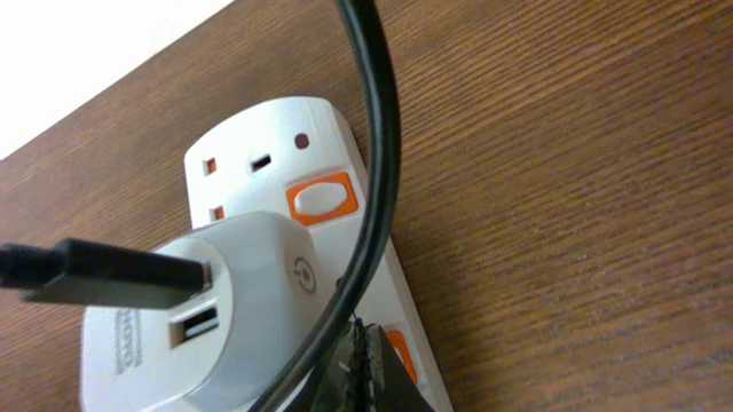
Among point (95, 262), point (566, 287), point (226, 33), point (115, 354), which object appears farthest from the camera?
point (226, 33)

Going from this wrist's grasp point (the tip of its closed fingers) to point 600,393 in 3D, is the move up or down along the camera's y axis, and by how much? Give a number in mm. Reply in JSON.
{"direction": "down", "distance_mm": 18}

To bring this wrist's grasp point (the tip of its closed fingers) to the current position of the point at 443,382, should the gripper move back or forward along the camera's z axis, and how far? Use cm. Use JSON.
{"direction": "forward", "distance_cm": 1.8}

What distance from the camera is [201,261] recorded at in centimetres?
8.7

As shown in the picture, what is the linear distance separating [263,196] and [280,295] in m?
0.056

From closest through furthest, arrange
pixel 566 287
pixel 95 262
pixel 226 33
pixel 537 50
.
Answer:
1. pixel 95 262
2. pixel 566 287
3. pixel 537 50
4. pixel 226 33

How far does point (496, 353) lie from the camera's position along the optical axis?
0.116m

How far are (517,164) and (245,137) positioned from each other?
3.99 inches

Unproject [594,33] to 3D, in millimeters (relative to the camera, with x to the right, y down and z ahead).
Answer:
(86, -63, 136)

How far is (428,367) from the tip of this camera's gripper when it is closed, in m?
0.025

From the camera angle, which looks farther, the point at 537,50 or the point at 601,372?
the point at 537,50

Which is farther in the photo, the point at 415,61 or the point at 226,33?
the point at 226,33

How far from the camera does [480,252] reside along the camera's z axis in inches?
5.00

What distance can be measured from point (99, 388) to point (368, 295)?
2.80 inches

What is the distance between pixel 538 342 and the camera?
0.113m

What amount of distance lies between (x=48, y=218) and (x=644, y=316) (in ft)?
1.004

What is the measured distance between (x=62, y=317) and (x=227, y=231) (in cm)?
17.6

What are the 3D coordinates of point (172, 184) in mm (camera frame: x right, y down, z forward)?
(-101, -11, 197)

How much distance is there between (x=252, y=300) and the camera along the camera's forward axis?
8.1 centimetres

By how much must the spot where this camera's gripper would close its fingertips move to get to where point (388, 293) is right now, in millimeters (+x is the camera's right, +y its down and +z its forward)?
(8, -9, 15)

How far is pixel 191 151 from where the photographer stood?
0.154 meters

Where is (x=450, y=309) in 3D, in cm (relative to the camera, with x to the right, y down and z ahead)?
(2.9, 3.5, 12.4)

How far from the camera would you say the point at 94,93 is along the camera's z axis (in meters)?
0.252

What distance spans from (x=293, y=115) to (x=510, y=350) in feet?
0.358

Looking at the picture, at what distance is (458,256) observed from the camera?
0.129m

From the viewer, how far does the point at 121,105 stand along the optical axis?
0.781 feet

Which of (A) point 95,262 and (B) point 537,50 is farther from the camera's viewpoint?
(B) point 537,50
